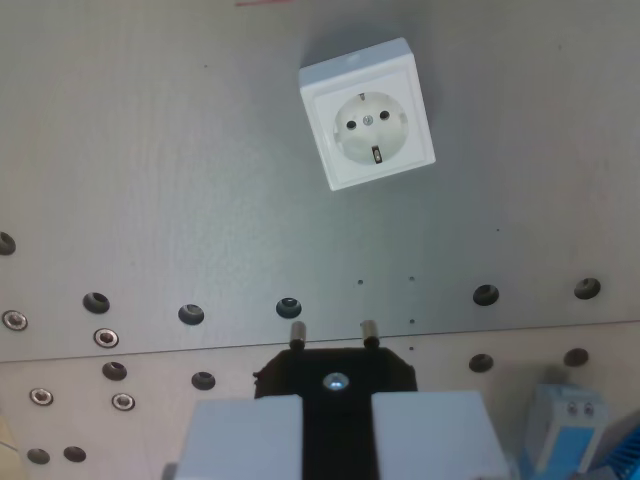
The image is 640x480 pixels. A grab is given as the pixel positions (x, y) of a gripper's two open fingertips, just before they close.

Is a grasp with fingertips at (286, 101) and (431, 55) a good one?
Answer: Yes

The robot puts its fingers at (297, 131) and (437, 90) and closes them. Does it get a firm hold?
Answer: Yes

